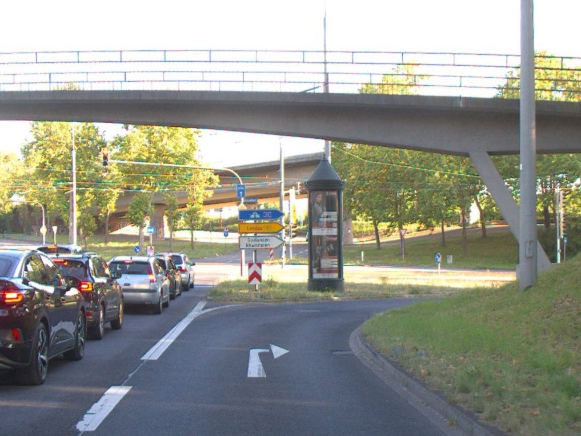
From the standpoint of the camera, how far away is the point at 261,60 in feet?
94.3

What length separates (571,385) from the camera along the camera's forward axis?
901 cm

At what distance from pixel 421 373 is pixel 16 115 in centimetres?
2444

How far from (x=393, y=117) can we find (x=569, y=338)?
1686 centimetres

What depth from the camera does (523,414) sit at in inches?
295

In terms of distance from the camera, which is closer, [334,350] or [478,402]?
[478,402]

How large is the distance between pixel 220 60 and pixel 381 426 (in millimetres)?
22188

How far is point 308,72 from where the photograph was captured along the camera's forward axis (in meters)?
32.2

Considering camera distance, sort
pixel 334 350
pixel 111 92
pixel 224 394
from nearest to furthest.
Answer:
pixel 224 394
pixel 334 350
pixel 111 92

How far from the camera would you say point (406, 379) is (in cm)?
1108

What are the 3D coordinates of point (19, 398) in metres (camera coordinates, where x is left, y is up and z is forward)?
(2.83, -1.79, 9.49)

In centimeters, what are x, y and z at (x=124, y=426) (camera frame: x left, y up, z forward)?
(144, -172, 787)

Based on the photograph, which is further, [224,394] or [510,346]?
[510,346]

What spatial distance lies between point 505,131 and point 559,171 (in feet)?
170

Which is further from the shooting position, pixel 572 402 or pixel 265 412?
pixel 265 412

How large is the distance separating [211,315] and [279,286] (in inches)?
609

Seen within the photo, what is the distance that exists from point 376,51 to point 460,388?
1987 centimetres

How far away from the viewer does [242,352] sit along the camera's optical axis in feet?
47.0

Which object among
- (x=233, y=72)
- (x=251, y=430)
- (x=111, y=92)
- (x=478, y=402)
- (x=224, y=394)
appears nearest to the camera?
(x=251, y=430)

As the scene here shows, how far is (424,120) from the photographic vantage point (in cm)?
2880

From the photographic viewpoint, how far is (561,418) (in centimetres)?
713

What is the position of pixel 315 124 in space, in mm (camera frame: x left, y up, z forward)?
(-772, 2848, 29567)

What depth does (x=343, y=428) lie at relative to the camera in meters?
7.97
